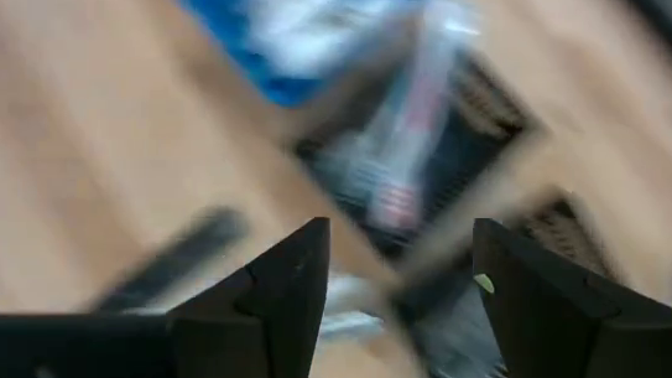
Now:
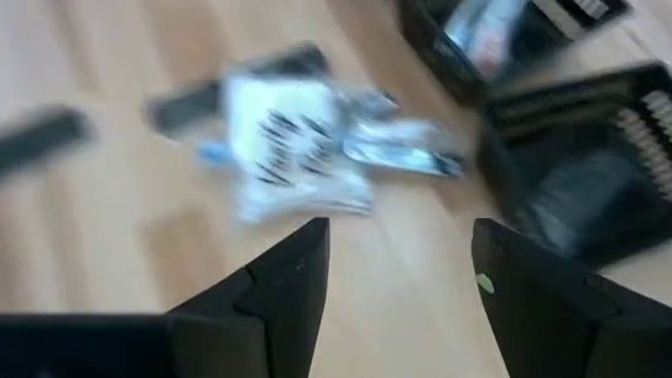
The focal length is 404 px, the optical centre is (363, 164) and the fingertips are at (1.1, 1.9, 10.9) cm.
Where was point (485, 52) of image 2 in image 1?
[395, 203]
